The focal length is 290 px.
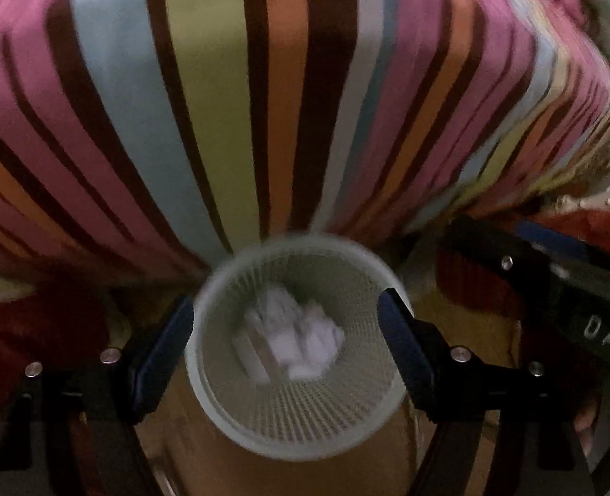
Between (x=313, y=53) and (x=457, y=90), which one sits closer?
(x=313, y=53)

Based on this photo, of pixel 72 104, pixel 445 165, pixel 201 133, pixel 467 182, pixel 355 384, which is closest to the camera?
pixel 72 104

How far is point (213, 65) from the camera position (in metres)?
0.10

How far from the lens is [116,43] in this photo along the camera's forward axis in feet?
0.24

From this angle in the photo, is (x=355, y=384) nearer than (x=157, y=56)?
No

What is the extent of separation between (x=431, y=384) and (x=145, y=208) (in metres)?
0.18

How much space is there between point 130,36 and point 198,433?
572 mm

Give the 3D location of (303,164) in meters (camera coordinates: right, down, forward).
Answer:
(0.000, -0.053, 0.181)

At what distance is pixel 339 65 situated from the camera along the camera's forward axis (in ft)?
0.39

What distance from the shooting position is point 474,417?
53 mm

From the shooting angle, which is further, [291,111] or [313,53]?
[291,111]

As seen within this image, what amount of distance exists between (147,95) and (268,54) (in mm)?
56

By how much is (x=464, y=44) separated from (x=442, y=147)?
0.316 feet

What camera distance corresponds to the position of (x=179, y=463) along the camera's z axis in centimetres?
40.7

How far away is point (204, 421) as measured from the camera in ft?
1.45

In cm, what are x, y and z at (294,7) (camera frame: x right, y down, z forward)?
(-0.2, -9.5, 8.7)

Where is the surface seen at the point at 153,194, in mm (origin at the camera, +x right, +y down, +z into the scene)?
(-94, -32, 162)

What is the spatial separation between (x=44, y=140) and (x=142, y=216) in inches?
3.61

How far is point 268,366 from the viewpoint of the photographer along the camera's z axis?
417 mm

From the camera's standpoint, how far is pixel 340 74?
122mm

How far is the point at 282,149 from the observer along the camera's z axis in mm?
163

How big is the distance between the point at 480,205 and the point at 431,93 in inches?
12.36

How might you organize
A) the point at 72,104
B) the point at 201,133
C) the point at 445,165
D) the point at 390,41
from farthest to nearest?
the point at 445,165, the point at 201,133, the point at 390,41, the point at 72,104
